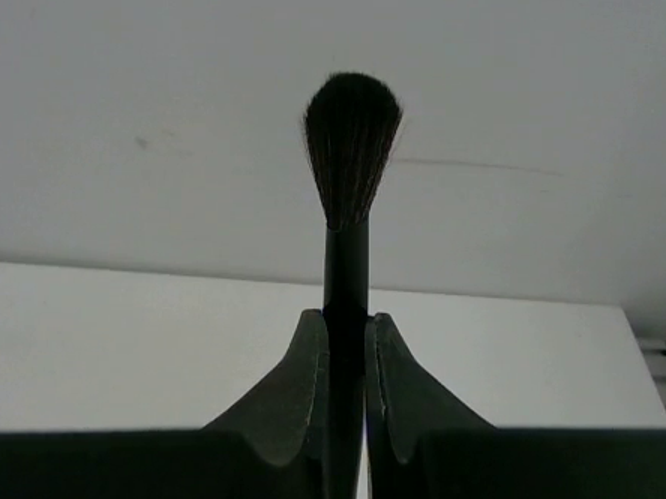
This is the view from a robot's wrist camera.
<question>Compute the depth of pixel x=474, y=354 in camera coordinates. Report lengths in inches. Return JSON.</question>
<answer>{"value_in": 19.0}</answer>
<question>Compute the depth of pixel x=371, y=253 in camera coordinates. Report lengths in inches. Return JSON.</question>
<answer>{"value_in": 19.3}</answer>
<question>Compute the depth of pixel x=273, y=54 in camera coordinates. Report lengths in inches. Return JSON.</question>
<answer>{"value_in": 14.5}</answer>
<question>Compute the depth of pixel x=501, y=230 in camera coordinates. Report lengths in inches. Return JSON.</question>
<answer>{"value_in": 18.5}</answer>
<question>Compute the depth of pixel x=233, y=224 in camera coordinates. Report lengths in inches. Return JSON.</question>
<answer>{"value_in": 18.4}</answer>
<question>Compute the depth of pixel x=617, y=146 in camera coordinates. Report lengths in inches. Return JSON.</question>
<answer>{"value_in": 16.2}</answer>
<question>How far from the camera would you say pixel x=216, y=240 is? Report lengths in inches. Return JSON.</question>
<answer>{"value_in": 18.9}</answer>
